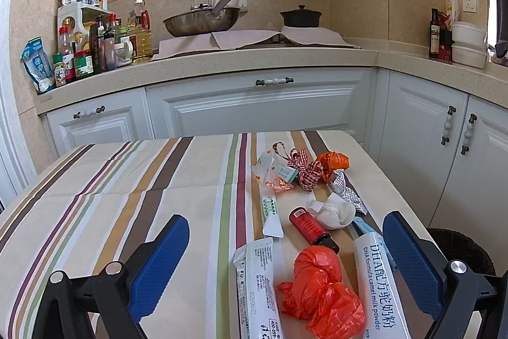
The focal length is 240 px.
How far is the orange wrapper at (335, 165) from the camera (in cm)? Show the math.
Physical span ≈ 4.4 cm
Opposite edges: (322, 168), (349, 162)
Apparent span = √((349 − 322)² + (168 − 162)²) = 28 px
Distance from the camera = focal length × physical span ÷ apparent span = 240 × 4.4 ÷ 28 = 37.7 cm
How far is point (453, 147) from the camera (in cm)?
58.1
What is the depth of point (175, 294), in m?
0.184
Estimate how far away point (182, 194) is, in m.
0.332
